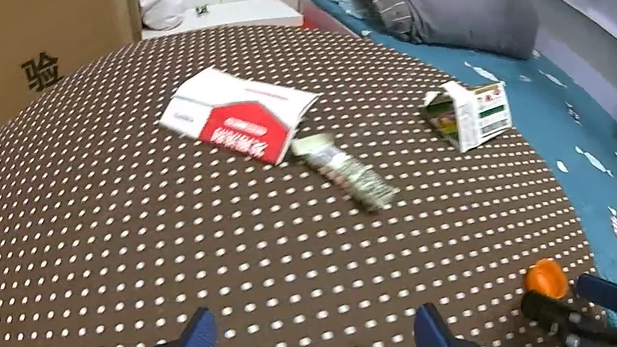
**Question:** Nudging the green-and-white box @ (472, 114) so it sits nearer the image's vertical centre line means moving it which way, right or left?
a) left
b) right
**Answer:** a

**Question:** Suppose the green-and-white box @ (472, 114) gets bumped leftward in the photo. Does that move it toward the centre?
a) no
b) yes
**Answer:** b

